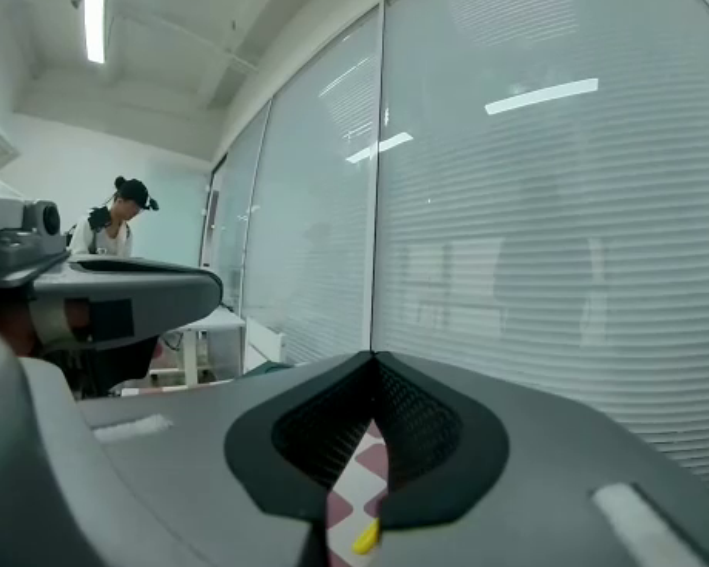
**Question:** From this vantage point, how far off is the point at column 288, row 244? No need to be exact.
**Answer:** Somewhere near 39 inches.

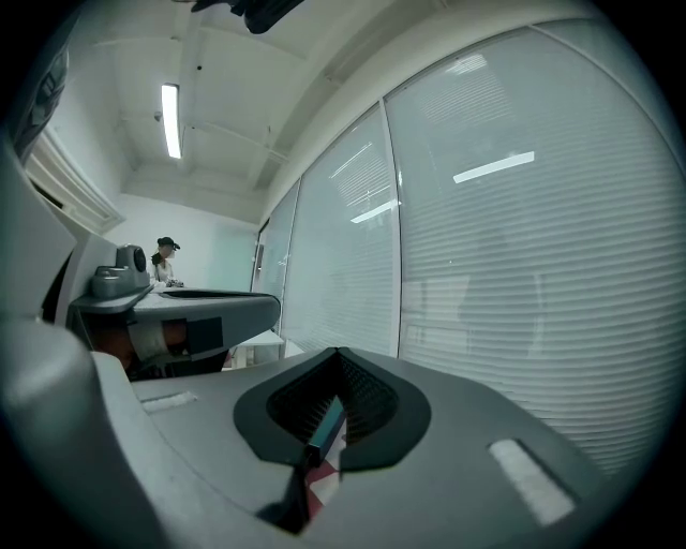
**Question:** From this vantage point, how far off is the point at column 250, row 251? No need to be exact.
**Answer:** Somewhere near 116 inches.

